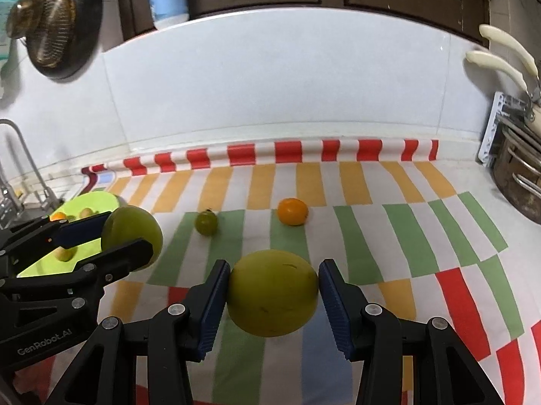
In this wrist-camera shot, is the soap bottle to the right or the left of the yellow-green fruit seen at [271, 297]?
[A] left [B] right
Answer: A
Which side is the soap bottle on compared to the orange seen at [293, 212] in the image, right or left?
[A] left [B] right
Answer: A
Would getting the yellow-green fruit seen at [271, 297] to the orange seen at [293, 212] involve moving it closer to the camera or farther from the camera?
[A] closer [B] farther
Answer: B
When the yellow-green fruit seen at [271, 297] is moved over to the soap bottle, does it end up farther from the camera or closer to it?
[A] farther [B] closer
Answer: A
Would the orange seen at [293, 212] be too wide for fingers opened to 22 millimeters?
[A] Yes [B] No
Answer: A
